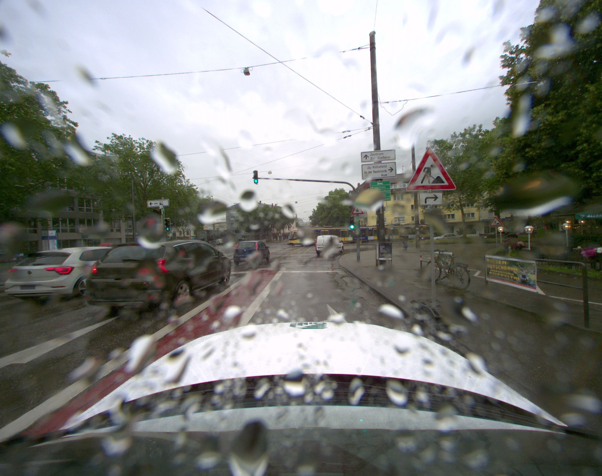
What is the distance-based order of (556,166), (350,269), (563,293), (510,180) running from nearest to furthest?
(563,293)
(350,269)
(556,166)
(510,180)

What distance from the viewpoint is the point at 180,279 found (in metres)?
5.08

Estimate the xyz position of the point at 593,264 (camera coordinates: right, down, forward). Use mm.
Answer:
(12696, 1207, 9918)

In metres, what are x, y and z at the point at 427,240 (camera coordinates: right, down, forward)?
(18.29, 0.57, 33.56)

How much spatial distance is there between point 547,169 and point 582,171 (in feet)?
7.24

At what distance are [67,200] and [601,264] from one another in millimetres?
65753

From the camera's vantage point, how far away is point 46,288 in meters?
5.76

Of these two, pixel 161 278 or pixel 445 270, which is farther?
pixel 445 270

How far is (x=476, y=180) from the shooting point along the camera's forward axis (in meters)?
29.0

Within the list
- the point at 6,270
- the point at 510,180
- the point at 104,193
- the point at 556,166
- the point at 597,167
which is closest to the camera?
the point at 6,270

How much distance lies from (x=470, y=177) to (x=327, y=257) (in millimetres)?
22097

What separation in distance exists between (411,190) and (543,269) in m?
12.5

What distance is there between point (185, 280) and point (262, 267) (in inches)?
318

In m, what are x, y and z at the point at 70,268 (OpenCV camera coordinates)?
(-6.28, 0.83, 6.04)

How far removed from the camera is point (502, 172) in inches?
629

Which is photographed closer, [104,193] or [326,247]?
[326,247]

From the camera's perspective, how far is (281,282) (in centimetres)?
789

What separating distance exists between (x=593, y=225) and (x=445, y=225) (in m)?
33.6

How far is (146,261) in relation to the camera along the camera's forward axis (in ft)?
15.0

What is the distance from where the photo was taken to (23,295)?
5.67m

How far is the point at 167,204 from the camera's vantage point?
48.8ft

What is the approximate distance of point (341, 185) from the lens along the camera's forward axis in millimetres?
11950

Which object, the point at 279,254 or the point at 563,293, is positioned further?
the point at 279,254
